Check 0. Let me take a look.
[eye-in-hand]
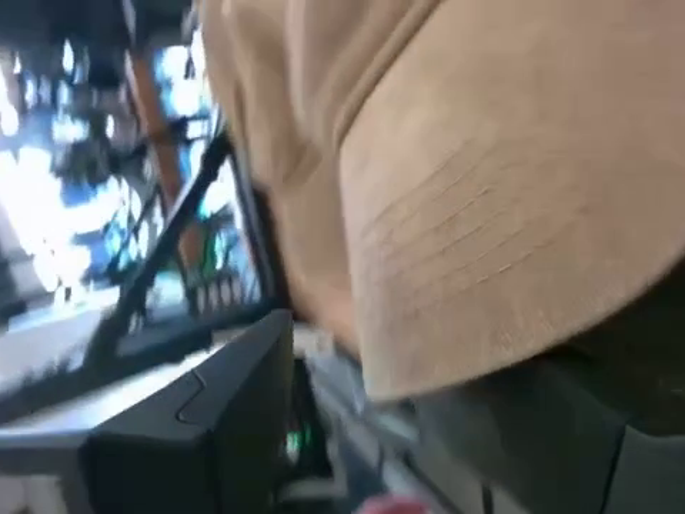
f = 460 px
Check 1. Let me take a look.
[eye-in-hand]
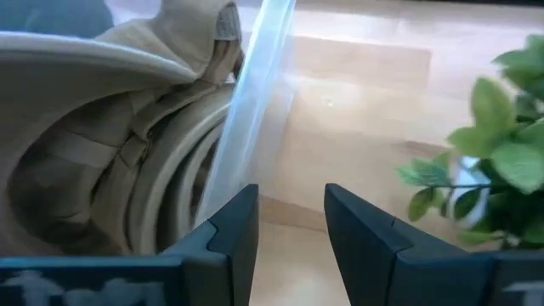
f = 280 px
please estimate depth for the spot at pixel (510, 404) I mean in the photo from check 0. Roughly 3.5 inches.
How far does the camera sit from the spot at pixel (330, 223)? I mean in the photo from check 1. 3.9 inches.
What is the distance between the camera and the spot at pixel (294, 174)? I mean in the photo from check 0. Roughly 13.1 inches.
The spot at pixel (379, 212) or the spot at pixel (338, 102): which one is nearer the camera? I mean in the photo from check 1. The nearer one is the spot at pixel (379, 212).
